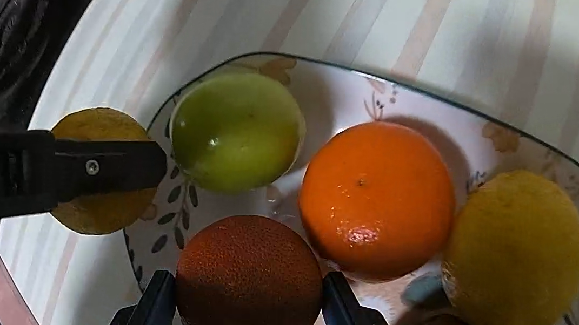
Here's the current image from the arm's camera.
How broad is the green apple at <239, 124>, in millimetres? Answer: 56 millimetres
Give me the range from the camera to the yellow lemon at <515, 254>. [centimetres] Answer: About 7.7 centimetres from the camera.
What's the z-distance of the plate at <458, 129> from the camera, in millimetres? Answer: 123 millimetres, roughly.
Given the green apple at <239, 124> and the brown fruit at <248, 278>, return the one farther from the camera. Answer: It would be the green apple.
